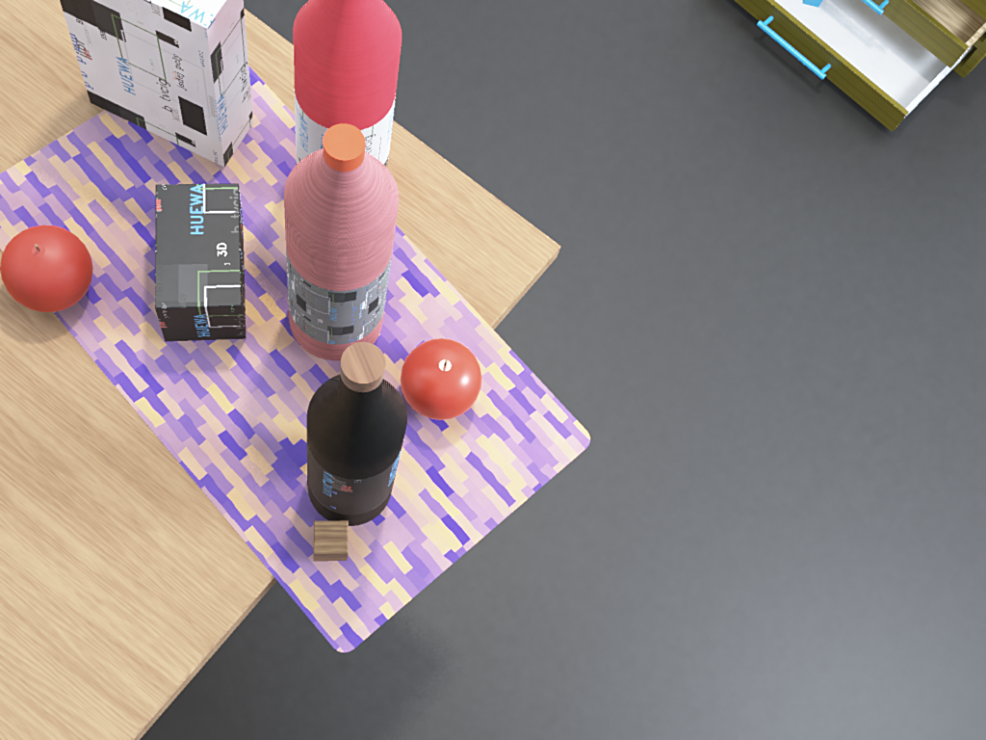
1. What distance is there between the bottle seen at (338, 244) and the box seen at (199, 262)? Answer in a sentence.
The straight-line distance between the bottle seen at (338, 244) and the box seen at (199, 262) is 207 mm.
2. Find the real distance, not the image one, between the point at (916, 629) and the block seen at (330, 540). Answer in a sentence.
The direct distance between the point at (916, 629) and the block seen at (330, 540) works out to 1302 mm.
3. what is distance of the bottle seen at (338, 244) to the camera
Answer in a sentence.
The bottle seen at (338, 244) lies at roughly 904 mm from the camera.
